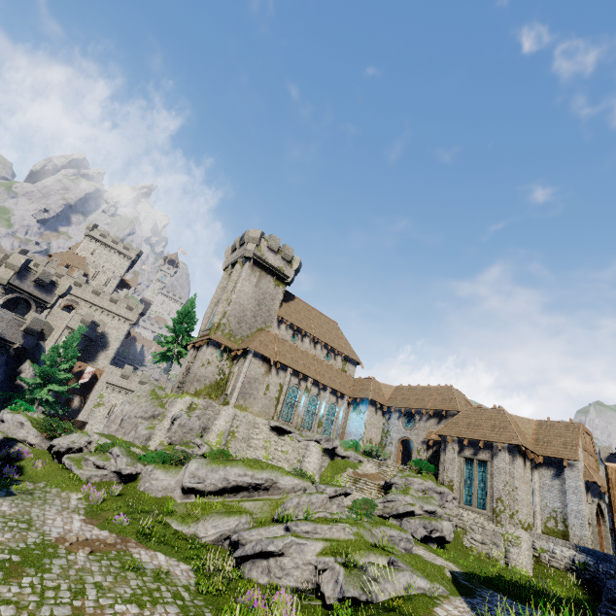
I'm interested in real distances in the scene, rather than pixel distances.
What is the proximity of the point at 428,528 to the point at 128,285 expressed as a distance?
77096 mm

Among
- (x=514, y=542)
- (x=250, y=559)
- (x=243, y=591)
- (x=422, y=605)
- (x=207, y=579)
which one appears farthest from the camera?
(x=514, y=542)

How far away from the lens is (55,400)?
103ft

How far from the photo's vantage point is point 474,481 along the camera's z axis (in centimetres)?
2442

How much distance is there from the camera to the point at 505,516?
71.9 feet

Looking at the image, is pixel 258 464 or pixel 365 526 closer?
pixel 365 526

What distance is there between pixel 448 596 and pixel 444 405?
23690 millimetres

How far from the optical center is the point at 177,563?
11.8 meters

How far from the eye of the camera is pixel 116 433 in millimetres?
28847

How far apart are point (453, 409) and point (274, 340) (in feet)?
64.2

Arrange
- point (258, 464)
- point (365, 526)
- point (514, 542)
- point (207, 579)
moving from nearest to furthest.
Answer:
point (207, 579) → point (365, 526) → point (258, 464) → point (514, 542)

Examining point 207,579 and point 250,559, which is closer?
point 207,579

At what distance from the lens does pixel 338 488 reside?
17.3 m

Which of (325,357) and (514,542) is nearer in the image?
(514,542)

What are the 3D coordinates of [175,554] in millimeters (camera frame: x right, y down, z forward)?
(-5380, 9986, 12521)

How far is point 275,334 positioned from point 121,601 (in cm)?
2780

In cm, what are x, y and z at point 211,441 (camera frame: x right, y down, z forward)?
(-806, 1114, 2578)

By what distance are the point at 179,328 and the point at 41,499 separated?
26.3 metres

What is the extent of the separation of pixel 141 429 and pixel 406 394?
28167 millimetres

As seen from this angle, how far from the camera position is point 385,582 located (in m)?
10.2

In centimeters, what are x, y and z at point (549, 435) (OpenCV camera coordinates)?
(1962, 1043, 2533)

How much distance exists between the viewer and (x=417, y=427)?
33304mm

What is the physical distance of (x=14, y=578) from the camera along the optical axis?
805 cm
